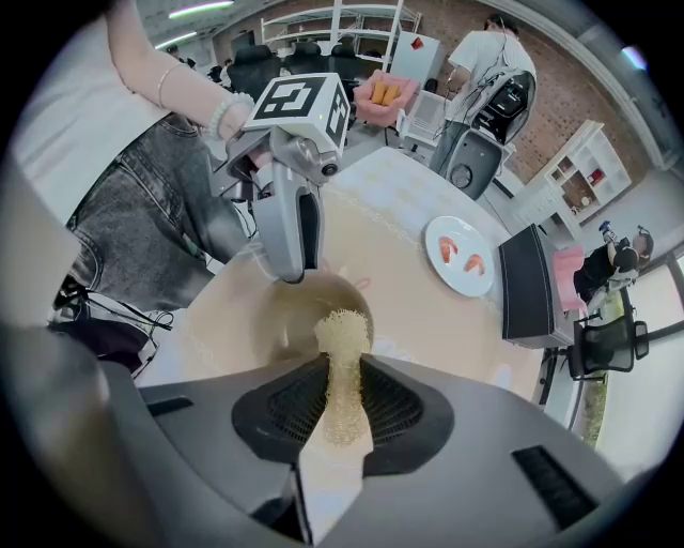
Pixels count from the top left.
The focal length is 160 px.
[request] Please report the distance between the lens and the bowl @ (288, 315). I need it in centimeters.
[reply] 19.0
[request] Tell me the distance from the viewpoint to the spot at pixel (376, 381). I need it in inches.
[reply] 3.4
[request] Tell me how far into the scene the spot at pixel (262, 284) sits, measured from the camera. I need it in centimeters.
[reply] 20.0
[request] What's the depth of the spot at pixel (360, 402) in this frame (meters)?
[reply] 0.101
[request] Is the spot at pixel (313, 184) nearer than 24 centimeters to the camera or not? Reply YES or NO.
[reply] YES.
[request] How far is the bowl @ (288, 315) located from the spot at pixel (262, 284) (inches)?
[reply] 2.2
